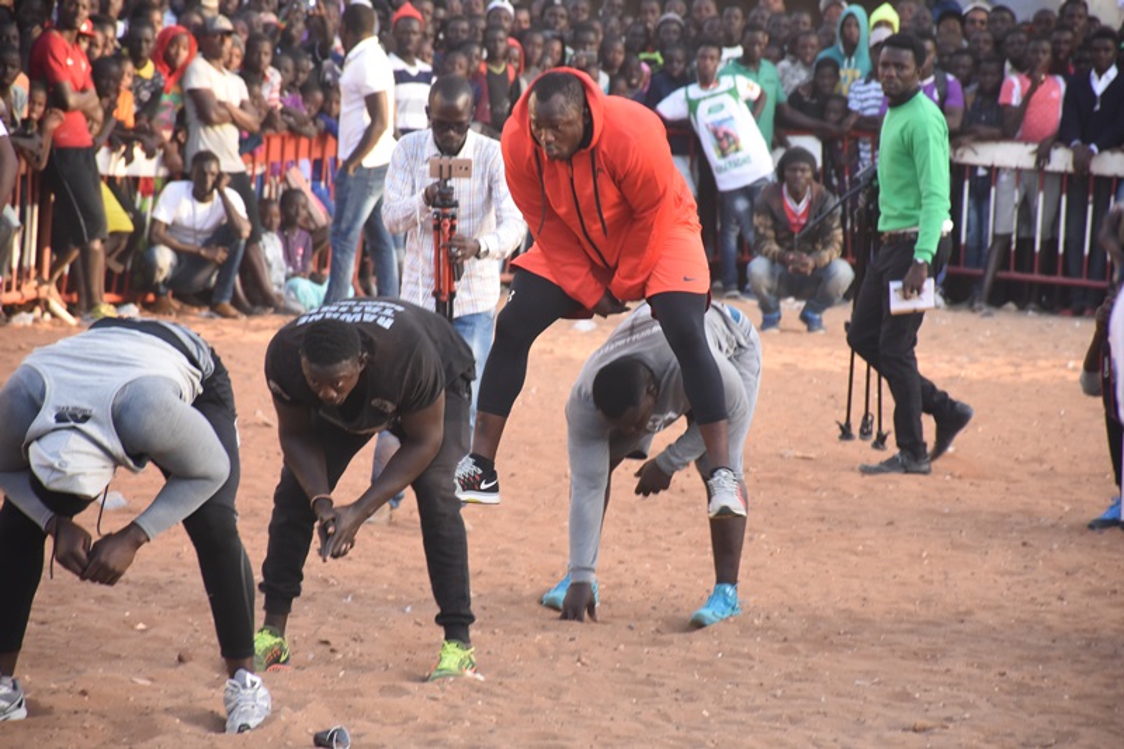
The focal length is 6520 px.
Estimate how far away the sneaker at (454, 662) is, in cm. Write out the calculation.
Edge pixels: (428, 677), (481, 677)
Physical span across the view ≈ 15.4 cm
Span in the image = 481 − 428 = 53 px
Depth = focal length × physical span / span in the image = 6520 × 15.4 / 53 = 1894.5 cm
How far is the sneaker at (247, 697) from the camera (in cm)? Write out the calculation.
Edge pixels: (243, 668), (243, 733)
Physical span across the view ≈ 17.3 cm
Span in the image = 733 − 668 = 65 px
Depth = focal length × physical span / span in the image = 6520 × 17.3 / 65 = 1735.3 cm
